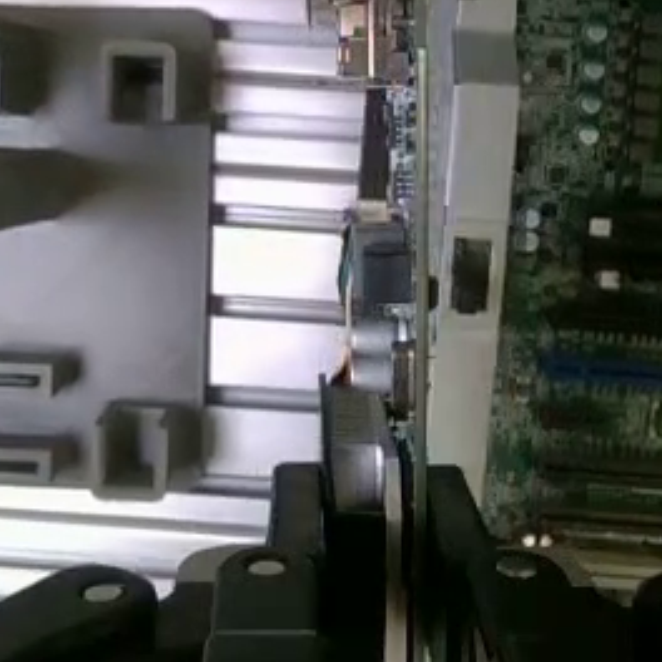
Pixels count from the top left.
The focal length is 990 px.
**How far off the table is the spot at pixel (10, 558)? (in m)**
0.000 m.

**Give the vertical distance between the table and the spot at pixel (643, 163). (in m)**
0.018 m.

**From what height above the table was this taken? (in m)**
0.424 m.

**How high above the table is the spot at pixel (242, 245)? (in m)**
0.000 m.

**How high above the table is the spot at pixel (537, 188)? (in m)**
0.017 m.

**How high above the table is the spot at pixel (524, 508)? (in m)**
0.017 m.

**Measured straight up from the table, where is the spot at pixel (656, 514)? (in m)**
0.018 m.

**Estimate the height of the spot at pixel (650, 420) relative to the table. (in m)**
0.016 m.

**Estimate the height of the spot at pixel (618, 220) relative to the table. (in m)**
0.021 m.

